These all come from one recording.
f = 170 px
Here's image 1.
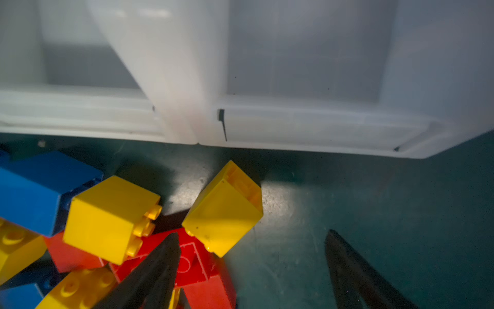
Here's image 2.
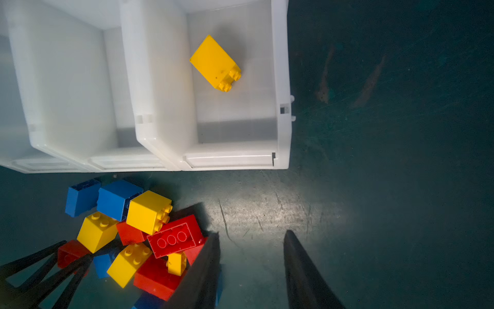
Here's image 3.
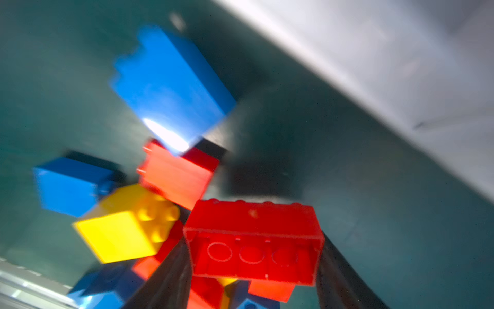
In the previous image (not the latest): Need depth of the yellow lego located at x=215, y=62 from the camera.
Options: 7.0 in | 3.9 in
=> 7.0 in
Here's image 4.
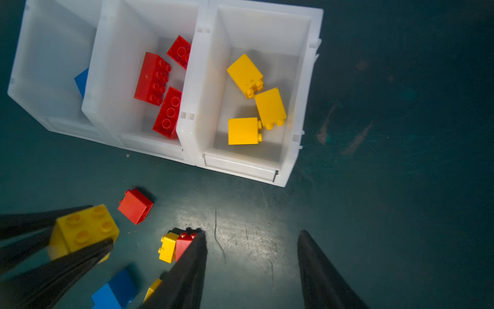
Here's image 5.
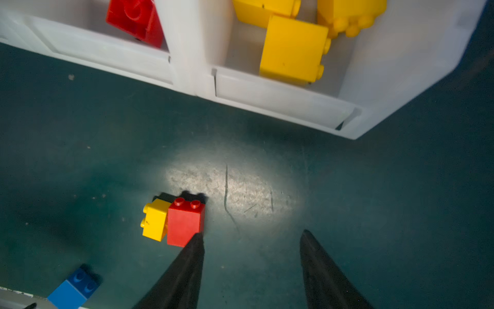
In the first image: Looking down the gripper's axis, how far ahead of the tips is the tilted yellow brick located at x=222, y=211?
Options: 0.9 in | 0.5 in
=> 0.5 in
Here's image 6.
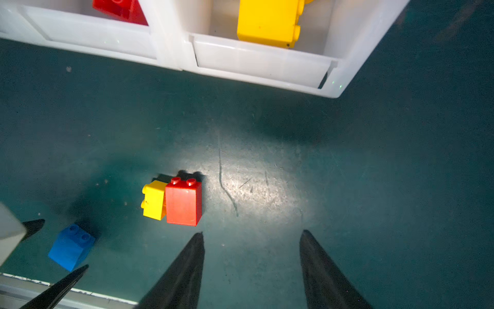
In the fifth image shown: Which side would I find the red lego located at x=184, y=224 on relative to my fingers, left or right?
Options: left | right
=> left
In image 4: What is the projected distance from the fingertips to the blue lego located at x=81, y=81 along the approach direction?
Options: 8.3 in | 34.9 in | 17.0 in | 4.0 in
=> 8.3 in
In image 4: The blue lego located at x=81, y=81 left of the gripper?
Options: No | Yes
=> Yes
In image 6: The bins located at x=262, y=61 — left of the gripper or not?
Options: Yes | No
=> No
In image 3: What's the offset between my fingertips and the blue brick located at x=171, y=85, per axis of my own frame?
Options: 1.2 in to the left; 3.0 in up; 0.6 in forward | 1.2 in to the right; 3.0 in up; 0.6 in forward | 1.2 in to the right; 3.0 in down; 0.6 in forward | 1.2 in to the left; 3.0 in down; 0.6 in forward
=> 1.2 in to the left; 3.0 in up; 0.6 in forward
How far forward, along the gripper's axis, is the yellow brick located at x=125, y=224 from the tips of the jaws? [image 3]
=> 0.3 in
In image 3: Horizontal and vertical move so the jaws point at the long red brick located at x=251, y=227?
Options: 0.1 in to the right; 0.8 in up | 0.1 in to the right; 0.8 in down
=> 0.1 in to the right; 0.8 in up
